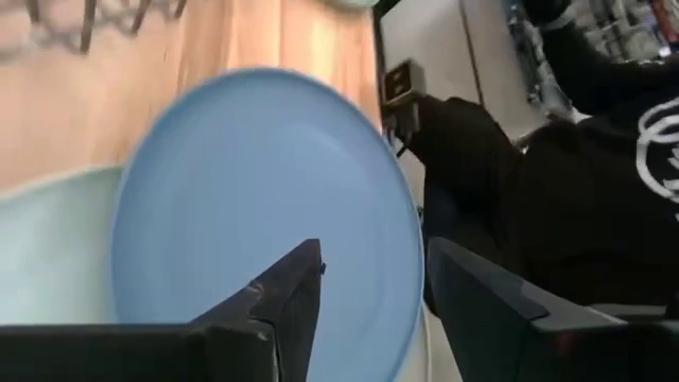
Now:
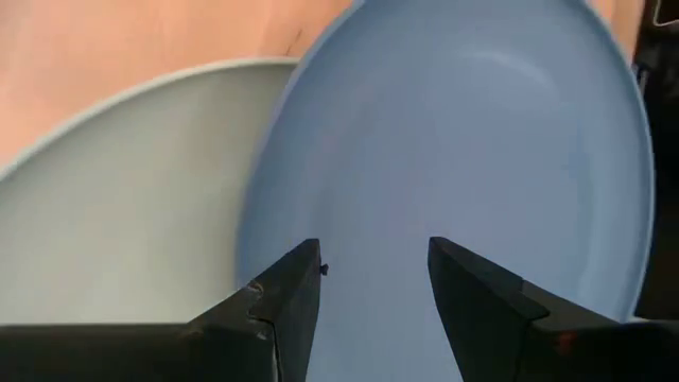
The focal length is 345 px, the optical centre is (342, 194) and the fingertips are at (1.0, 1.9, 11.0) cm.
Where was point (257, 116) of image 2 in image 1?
[101, 211]
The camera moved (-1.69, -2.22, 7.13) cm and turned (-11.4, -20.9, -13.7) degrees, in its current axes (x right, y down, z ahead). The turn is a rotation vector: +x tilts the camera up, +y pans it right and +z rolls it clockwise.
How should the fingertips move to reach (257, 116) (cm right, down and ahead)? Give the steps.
In image 1: (101, 211)
Lens distortion: small
Corrected for the turn = (101, 211) rotated by (11.4, 20.9, 13.7) degrees = (262, 108)
Disparity in y = 108 - 116 = -8 px, too small to triangulate
Depth ~ 16.6 cm
Right of the camera = (x - centre x) * depth / focal length = (257 - 342) * 16.6 / 345 = -4.1 cm
Down from the camera = (y - centre y) * depth / focal length = (116 - 194) * 16.6 / 345 = -3.8 cm
Offset = (right, down, depth) - fingertips = (-4.1, -3.8, 16.6) - (1.0, 1.9, 11.0) = (-5.1, -5.7, 5.6) cm
Between the fingers? no
